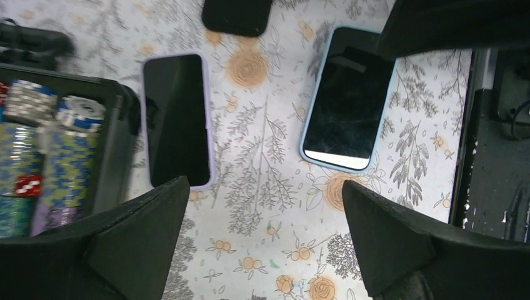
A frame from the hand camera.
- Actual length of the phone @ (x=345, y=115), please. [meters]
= 0.148
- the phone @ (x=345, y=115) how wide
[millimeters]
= 71
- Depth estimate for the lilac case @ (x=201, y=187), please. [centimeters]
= 28.5
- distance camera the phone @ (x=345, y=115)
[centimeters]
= 27.7
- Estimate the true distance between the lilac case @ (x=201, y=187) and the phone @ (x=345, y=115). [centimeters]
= 16.8
